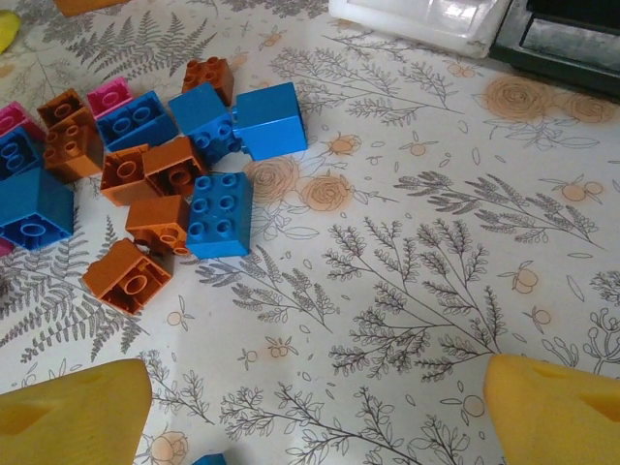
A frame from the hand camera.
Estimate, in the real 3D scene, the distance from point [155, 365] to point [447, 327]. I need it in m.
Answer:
0.154
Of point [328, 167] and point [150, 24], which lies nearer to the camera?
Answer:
point [328, 167]
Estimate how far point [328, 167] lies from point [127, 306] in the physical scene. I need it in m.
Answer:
0.146
